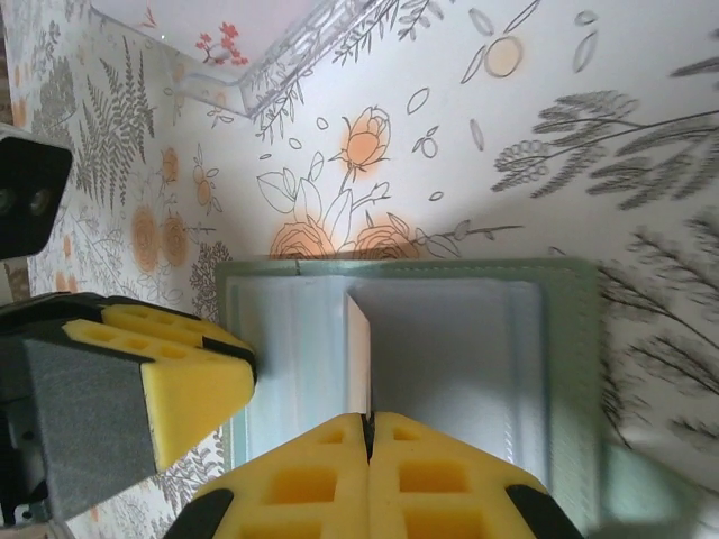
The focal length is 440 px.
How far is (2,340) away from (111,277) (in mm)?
197

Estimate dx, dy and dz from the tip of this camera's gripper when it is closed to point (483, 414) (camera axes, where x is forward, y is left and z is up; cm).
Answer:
(2.0, -3.0, -0.2)

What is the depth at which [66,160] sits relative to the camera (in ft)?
0.53

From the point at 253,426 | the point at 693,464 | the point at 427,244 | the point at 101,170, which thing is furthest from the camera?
the point at 101,170

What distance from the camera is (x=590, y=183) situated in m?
0.09

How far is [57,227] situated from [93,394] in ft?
1.13

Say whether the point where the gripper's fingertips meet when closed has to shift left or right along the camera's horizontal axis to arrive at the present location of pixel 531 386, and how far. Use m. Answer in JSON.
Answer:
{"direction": "right", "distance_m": 0.039}

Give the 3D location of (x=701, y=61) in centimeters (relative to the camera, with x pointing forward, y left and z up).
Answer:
(8.0, -6.2, 3.8)

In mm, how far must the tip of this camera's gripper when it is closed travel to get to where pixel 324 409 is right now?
63

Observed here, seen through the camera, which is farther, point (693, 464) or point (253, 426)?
point (253, 426)

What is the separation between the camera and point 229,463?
0.21 m

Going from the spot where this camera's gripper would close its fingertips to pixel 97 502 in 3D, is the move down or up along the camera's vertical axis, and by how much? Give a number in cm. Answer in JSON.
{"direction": "down", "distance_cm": 3.7}

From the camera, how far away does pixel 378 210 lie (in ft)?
0.45

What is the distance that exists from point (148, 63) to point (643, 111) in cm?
24.4

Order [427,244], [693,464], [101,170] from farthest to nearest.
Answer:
[101,170] > [427,244] > [693,464]

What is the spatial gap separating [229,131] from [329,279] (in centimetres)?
8.7

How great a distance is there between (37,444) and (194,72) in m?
0.16

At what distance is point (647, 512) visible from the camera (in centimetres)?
9.2

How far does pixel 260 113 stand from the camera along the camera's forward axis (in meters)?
0.17

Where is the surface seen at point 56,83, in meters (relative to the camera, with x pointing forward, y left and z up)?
(0.361, 0.255, 0.154)

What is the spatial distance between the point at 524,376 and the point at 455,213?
0.04 m

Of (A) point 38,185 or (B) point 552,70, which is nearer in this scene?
(B) point 552,70

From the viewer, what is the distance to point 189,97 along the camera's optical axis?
0.690 ft

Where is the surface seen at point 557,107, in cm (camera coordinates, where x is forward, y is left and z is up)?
(9.7, -4.4, 3.6)

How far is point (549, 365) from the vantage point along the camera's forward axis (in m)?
0.10

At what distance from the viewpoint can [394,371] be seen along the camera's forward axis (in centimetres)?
13.2

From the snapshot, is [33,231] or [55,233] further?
[55,233]
